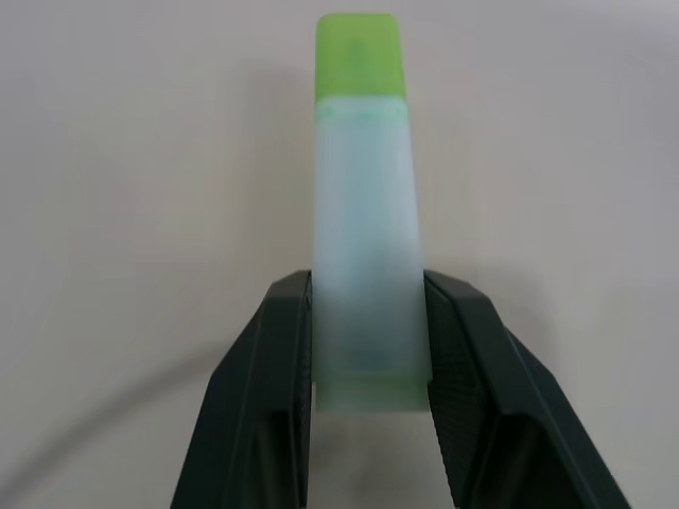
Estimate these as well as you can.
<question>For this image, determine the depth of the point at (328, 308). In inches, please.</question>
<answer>3.3 in</answer>
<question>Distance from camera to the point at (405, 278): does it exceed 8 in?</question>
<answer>Nope</answer>
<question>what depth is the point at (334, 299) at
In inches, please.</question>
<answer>3.3 in</answer>
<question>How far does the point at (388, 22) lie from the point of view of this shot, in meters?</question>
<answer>0.104 m</answer>
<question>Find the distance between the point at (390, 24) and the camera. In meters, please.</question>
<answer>0.104 m</answer>
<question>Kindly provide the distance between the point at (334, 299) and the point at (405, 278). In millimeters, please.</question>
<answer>15 mm</answer>
